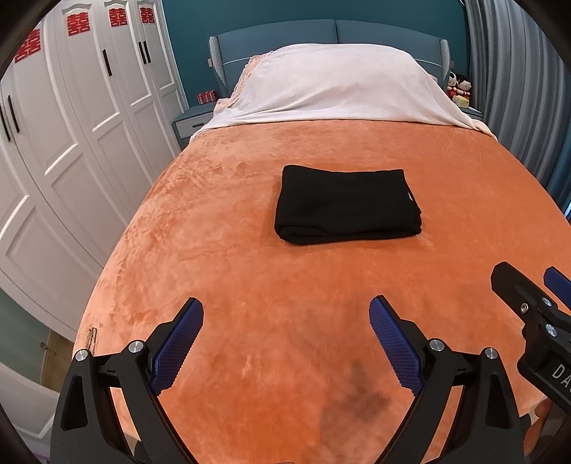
Q: Which of the spot at pixel (227, 264) and the spot at pixel (198, 80) is at the front, depth-wise?
A: spot at pixel (227, 264)
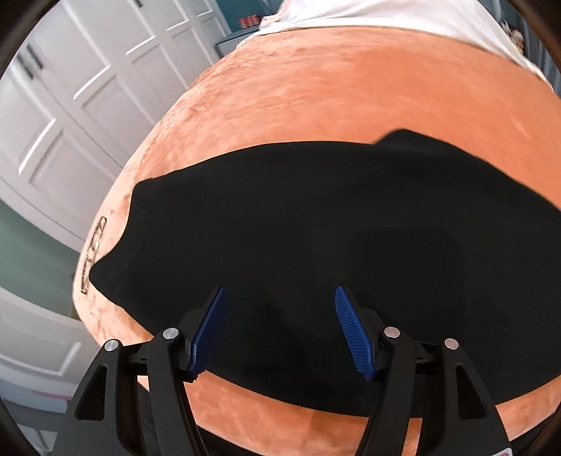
Q: Which of the spot at pixel (320, 110) and the spot at pixel (129, 300) is at the front, depth-wise?
A: spot at pixel (129, 300)
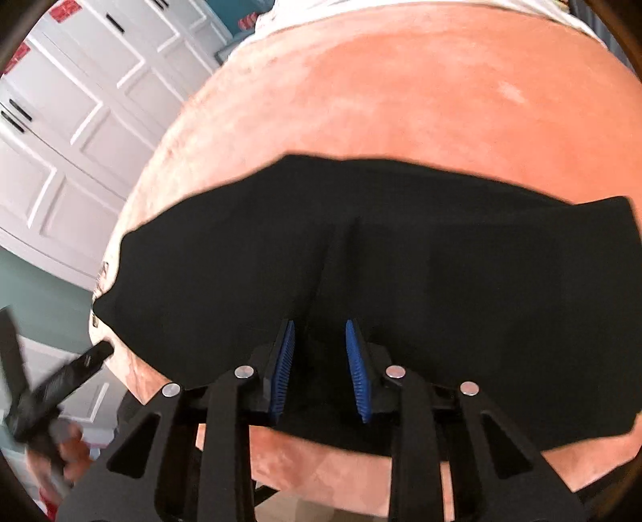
Q: Which of the spot at pixel (461, 98) and the spot at pixel (341, 86) is at the front, depth-wise?
A: spot at pixel (461, 98)
